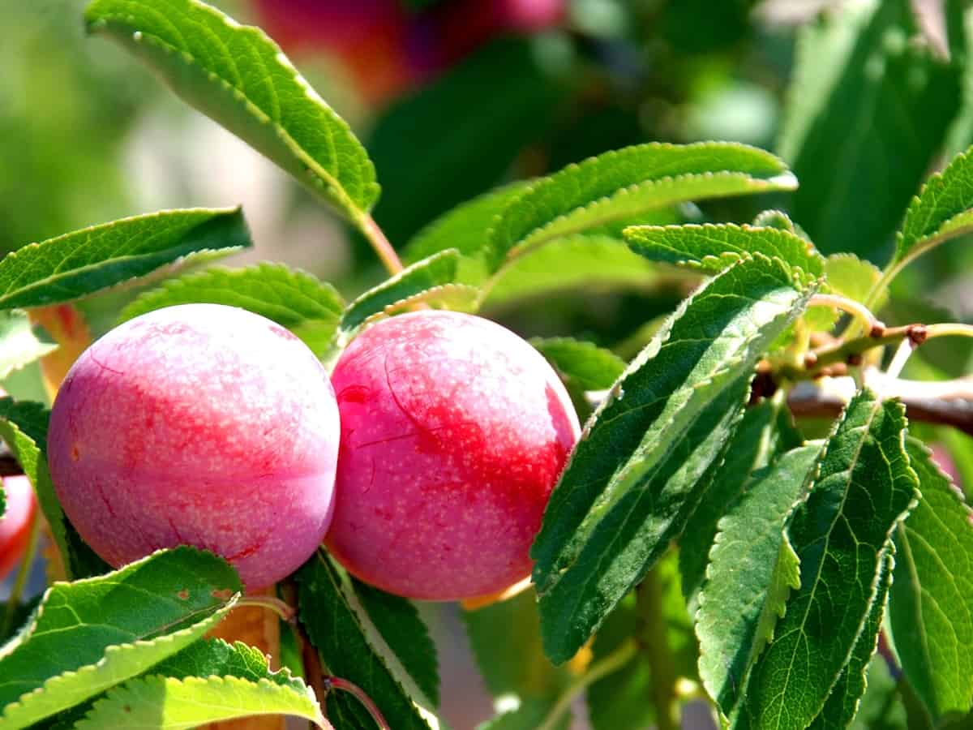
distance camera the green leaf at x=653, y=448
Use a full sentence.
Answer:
Looking through the camera, the green leaf at x=653, y=448 is about 11.0 inches away.
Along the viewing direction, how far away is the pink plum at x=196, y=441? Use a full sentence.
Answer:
The camera sees the pink plum at x=196, y=441 at a depth of 11.5 inches.
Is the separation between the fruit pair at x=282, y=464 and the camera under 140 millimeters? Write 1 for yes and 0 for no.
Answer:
0
